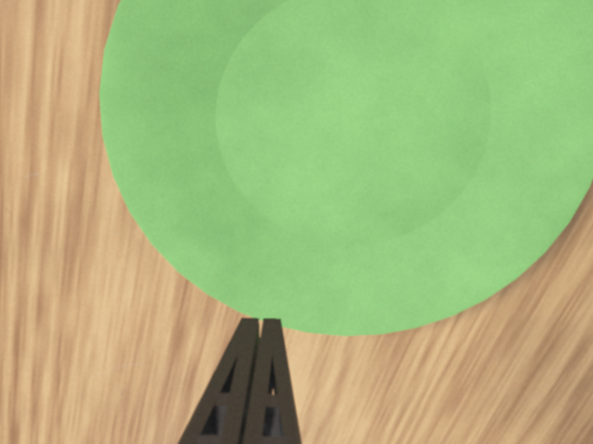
### quick check: the plate at (354, 146) or the surface at (302, 424) closer to cam?
The plate at (354, 146)

### Say the depth of the surface at (261, 221). In centimetres, please. Don't use digits.
Thirty-four centimetres

### Which of these two is further from the camera: the surface at (136, 268), the surface at (296, 15)?
The surface at (136, 268)

### Give me the depth of the surface at (401, 61). In centimetres, please. Don't use digits.
Twenty-nine centimetres

### how far is it the surface at (261, 221) to the plate at (354, 146)
In centimetres, please. Don't use digits.
Seven centimetres

### Tell me how far into the scene the surface at (443, 289) sits, measured from the camera. In centimetres, please. Don't use digits.
Thirty-four centimetres

### How far does the surface at (243, 256) lie from the point of view of this shot (centimetres)? Don't use digits.
Thirty-four centimetres

